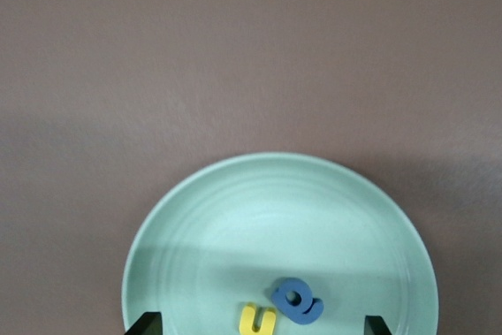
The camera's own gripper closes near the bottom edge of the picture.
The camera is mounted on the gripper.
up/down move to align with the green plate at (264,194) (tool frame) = up 6.2 centimeters
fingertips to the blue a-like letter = 7.3 centimeters
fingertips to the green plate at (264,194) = 9.0 centimeters
